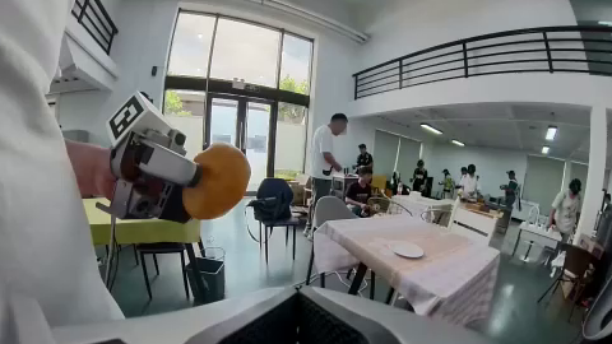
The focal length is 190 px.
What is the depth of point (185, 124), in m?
3.67
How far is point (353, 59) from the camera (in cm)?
480.1
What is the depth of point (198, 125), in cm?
380.6
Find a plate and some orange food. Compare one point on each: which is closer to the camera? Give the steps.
Plate: pixel (407, 251), depth ≈ 73.8 cm
Orange food: pixel (217, 179), depth ≈ 18.3 cm
Compare the depths: 18.3 < 73.8
Closer to the camera: orange food
